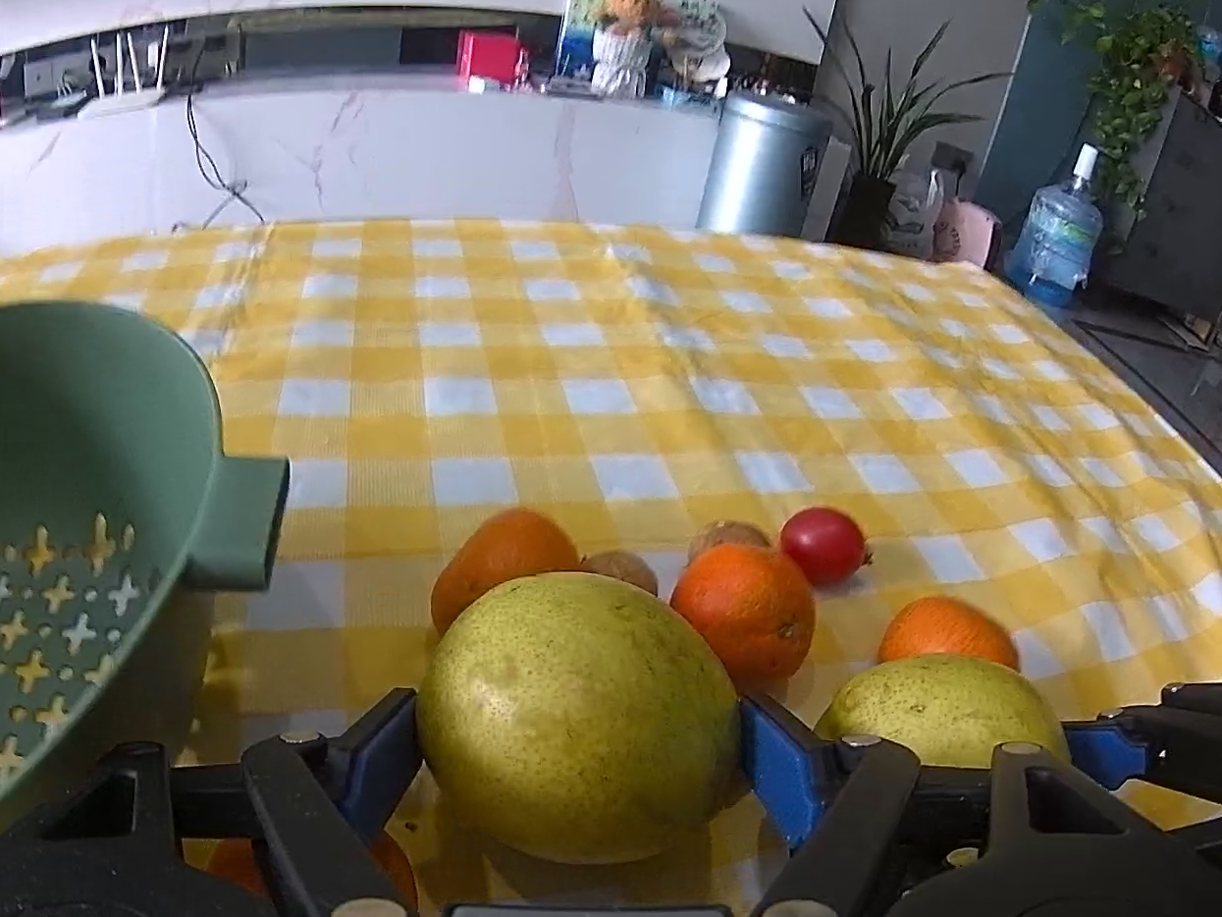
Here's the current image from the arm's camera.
<question>Which half of a non-mirrored copy of this photo contains the green perforated plastic colander, right or left?</question>
<answer>Left.</answer>
<question>If you counted objects on each side of the photo's vertical midline, which side's count, right or left, would leave out the green perforated plastic colander?</question>
<answer>Right.</answer>
